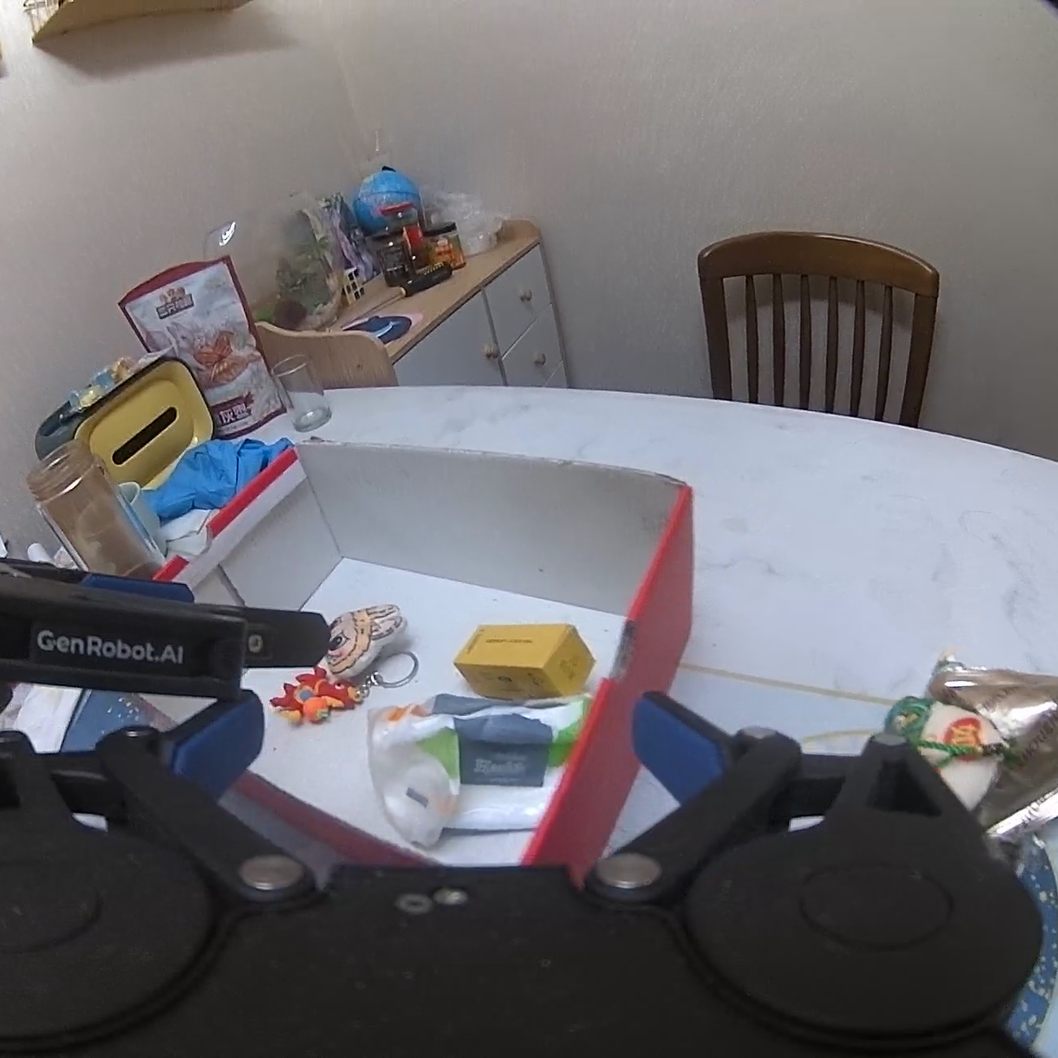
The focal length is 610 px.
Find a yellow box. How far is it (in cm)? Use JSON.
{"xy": [513, 662], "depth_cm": 30.4}
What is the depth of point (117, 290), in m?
0.712
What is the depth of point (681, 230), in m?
0.958
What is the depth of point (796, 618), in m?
0.329
